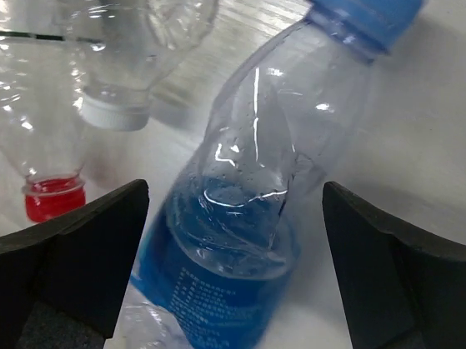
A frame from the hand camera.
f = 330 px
tool tip to the blue-labelled bottle @ (219, 252) ... 2.9 cm.
